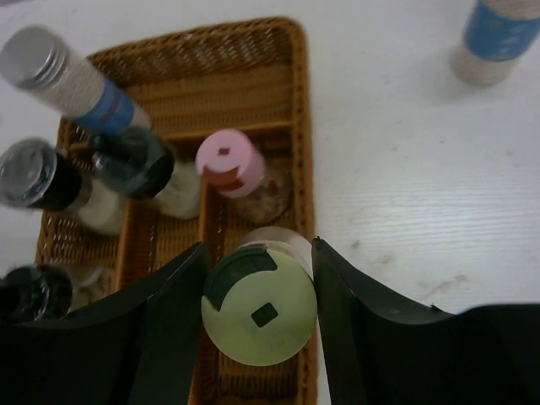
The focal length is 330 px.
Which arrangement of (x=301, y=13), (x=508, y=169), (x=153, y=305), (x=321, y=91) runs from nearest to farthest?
1. (x=153, y=305)
2. (x=508, y=169)
3. (x=321, y=91)
4. (x=301, y=13)

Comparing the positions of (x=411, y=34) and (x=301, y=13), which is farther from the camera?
(x=301, y=13)

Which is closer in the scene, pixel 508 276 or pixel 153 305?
pixel 153 305

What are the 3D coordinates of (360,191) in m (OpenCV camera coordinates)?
(0.092, -0.015, 0.342)

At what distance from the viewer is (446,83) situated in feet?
1.141

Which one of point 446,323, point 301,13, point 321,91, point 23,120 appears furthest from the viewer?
point 23,120

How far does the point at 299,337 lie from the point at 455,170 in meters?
0.282

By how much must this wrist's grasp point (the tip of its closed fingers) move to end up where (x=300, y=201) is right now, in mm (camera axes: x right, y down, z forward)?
(31, -23, 142)

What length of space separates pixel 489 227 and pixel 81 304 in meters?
0.393

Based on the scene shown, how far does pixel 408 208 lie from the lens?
0.326 metres

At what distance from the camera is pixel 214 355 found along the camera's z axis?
321 millimetres

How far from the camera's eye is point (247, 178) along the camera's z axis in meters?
0.261

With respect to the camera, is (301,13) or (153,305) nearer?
(153,305)

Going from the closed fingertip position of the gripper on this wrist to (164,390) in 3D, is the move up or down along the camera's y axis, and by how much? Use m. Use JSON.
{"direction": "down", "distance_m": 0.028}

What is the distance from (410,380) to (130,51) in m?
0.440

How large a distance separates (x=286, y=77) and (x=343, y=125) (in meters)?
0.089

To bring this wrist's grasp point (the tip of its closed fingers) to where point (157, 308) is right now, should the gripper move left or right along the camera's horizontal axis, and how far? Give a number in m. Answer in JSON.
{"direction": "left", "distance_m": 0.023}

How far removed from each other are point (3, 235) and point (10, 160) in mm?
230

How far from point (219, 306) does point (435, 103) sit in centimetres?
32.9

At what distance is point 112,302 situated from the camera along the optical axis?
82 mm

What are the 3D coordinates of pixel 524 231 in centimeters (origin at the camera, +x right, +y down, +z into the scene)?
(22.9, 2.4, 29.7)

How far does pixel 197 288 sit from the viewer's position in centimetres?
11.6

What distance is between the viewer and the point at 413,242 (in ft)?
1.043

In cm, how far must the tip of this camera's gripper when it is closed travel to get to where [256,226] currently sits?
20.1

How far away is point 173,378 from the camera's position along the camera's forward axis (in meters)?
0.090

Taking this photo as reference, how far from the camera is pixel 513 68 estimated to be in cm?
31.9

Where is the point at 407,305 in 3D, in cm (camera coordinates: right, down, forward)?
(3.1, 2.3, 7.5)
